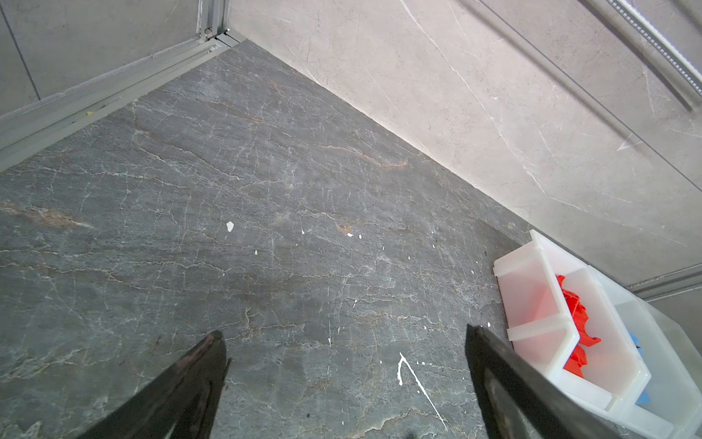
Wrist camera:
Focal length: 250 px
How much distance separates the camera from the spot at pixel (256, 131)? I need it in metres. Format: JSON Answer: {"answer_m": 0.312}
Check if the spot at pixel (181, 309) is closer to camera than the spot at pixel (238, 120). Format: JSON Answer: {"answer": true}
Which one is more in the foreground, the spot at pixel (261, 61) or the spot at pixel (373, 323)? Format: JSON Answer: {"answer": "spot at pixel (373, 323)"}
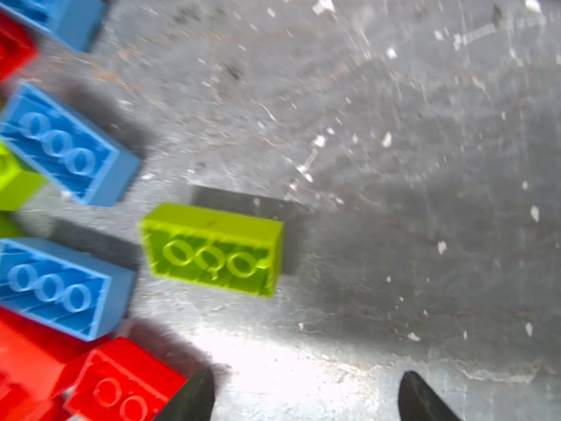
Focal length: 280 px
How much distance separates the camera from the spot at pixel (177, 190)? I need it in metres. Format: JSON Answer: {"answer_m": 0.169}
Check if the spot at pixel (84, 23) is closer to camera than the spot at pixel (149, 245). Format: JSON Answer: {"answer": false}
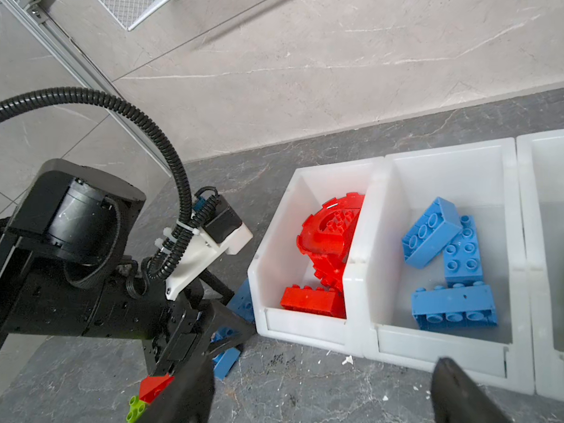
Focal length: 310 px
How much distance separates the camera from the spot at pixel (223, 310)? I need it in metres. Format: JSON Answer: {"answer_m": 0.323}
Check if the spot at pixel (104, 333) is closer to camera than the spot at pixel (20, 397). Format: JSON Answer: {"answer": true}
